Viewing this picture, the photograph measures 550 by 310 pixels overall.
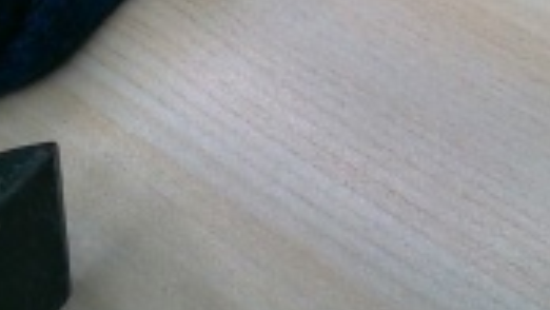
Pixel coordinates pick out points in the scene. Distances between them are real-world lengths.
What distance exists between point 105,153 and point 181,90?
0.016 metres

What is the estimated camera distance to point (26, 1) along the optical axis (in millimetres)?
115

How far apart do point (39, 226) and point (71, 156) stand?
3.5cm

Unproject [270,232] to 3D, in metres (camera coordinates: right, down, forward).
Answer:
(-0.001, 0.012, 0.106)

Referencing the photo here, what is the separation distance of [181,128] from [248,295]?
3.0cm

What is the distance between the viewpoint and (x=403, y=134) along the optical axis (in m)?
0.111

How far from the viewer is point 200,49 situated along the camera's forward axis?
0.120 m

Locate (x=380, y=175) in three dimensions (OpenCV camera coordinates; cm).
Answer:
(1.7, 0.3, 10.9)

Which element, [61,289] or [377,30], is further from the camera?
[377,30]

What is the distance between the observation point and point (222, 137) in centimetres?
11.3

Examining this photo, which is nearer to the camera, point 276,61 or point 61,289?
point 61,289

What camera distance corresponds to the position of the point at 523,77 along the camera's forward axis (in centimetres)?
11.4

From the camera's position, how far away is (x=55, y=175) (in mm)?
83

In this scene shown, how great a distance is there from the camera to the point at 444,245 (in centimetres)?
10.4

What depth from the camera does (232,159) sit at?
111 mm

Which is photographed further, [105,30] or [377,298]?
[105,30]

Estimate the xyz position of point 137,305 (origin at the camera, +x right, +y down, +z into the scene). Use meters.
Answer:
(-0.020, 0.022, 0.103)

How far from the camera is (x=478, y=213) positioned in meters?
0.105
